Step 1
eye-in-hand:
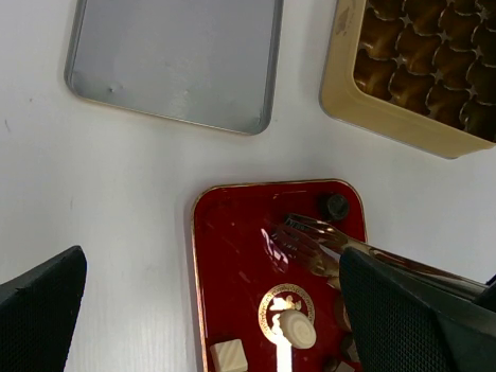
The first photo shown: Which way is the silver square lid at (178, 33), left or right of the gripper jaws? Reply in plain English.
Should be left.

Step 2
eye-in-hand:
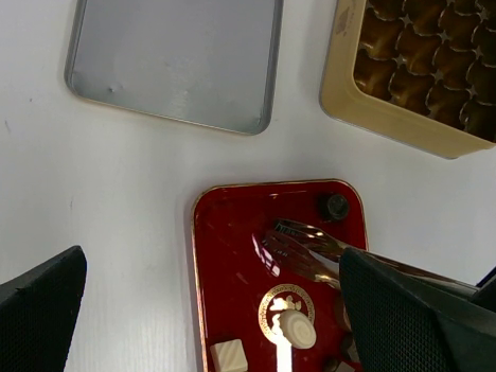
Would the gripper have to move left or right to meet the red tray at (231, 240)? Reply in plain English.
Right.

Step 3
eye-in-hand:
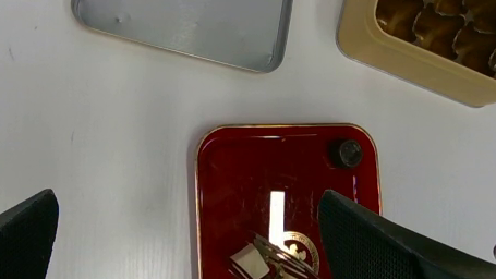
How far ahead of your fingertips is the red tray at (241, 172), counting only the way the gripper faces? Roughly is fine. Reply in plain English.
Still 0.14 meters.

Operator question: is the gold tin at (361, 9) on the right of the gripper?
yes

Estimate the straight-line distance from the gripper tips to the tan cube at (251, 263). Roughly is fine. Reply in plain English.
Something like 0.23 meters.

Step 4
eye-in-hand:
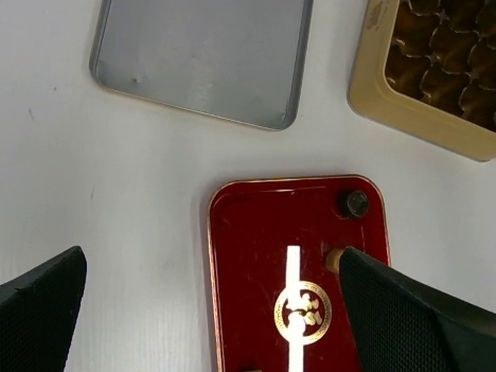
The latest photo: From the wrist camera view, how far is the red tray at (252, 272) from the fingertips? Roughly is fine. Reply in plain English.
0.22 meters from the fingertips.

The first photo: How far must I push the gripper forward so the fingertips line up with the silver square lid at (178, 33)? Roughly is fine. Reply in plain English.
I'd say 0.29 meters.

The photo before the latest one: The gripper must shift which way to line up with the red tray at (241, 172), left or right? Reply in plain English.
The answer is right.

